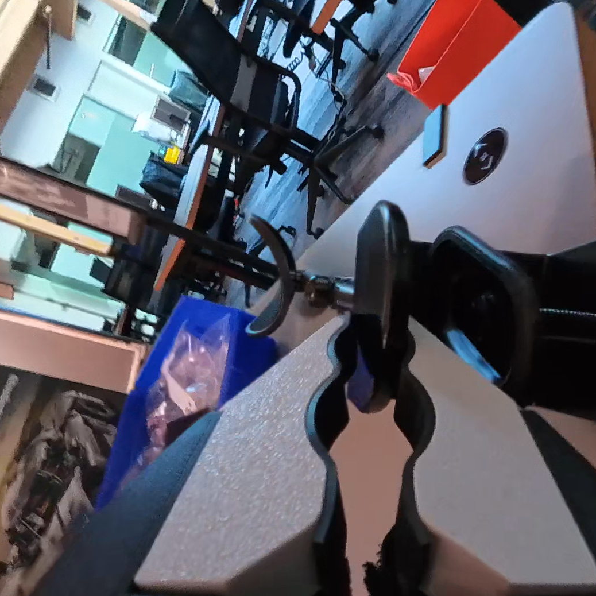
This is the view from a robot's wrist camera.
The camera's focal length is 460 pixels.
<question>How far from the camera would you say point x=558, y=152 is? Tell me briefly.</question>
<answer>Approximately 22.0 cm.</answer>
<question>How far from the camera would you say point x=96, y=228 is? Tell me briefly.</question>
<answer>Approximately 102.7 cm.</answer>
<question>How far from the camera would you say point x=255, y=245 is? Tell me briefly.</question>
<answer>Approximately 349.0 cm.</answer>
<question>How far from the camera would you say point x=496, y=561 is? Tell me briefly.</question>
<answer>Approximately 5.7 cm.</answer>
